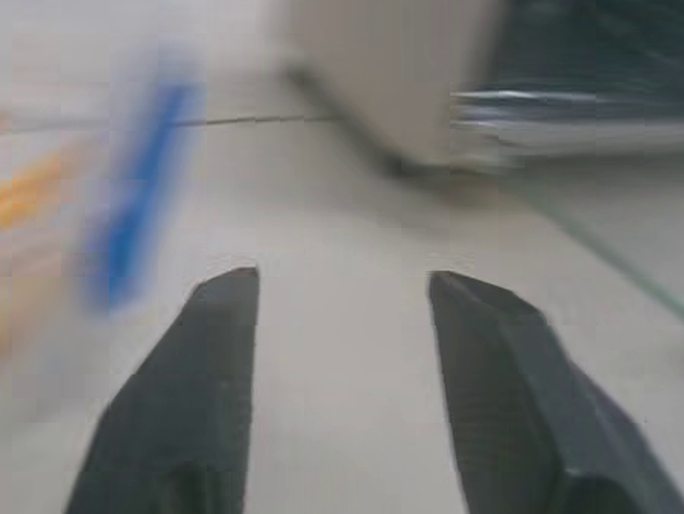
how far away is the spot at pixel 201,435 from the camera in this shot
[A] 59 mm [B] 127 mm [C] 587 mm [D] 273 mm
A
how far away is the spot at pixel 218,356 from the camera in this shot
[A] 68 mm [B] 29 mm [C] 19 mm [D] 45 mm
A
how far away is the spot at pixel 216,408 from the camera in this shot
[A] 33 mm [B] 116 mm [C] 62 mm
C
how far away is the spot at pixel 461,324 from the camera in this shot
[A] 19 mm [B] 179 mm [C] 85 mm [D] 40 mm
C
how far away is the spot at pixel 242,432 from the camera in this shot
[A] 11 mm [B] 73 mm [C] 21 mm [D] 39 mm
B
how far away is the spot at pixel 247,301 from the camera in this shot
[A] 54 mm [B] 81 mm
B
